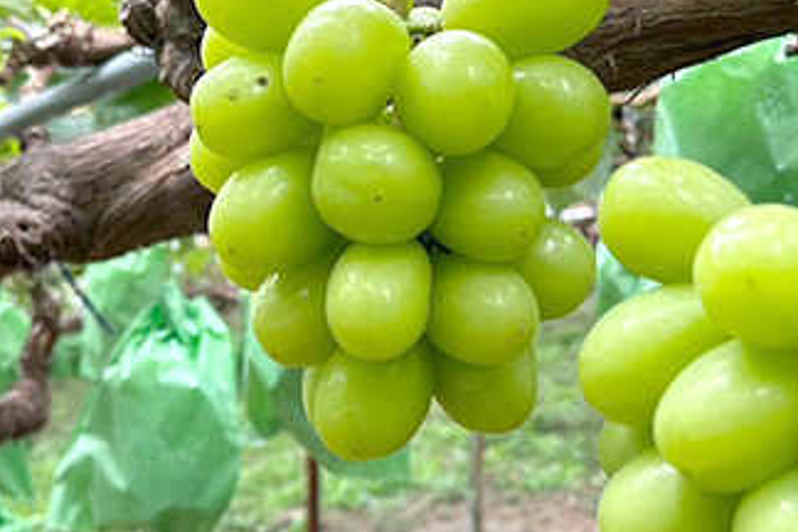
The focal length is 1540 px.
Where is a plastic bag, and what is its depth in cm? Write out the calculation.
Pixel: (156, 432)
Opposite edges: (121, 528), (205, 304)
Size in the image = √((205 − 121)² + (528 − 304)²) = 239 px
Real size ≈ 27.1 cm
Distance = focal length × real size / size in the image = 1540 × 27.1 / 239 = 174.6 cm
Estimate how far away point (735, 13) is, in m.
0.547
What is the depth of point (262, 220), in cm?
39.4
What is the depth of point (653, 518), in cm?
32.1
